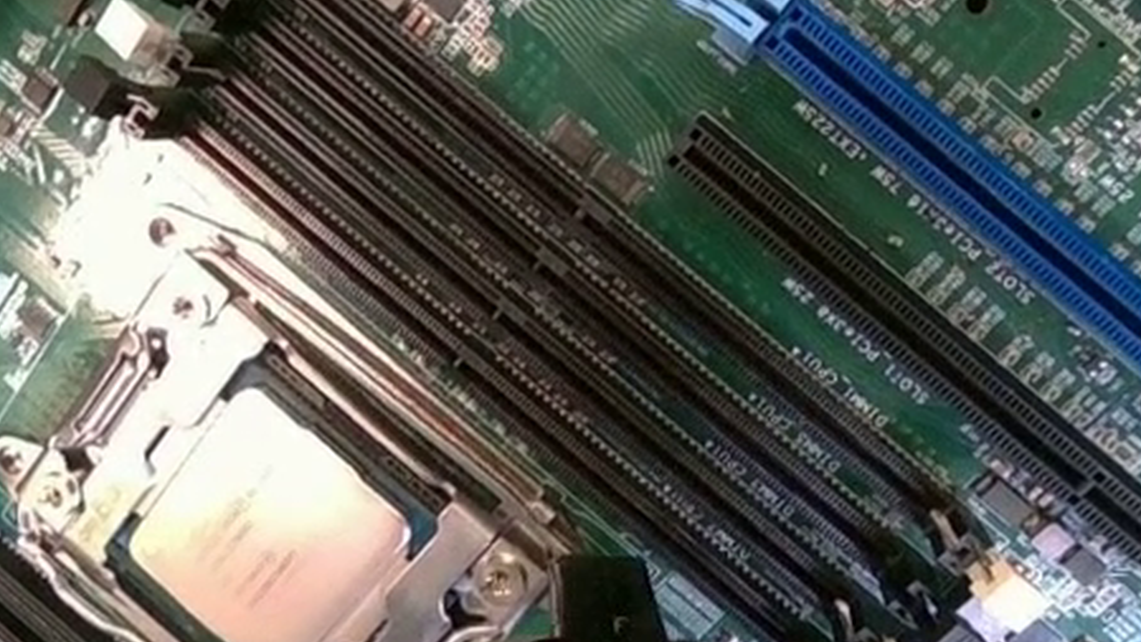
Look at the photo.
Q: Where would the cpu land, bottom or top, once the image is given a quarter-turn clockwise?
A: top
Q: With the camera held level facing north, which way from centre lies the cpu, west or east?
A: west
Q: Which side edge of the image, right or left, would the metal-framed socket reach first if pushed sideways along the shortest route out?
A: left
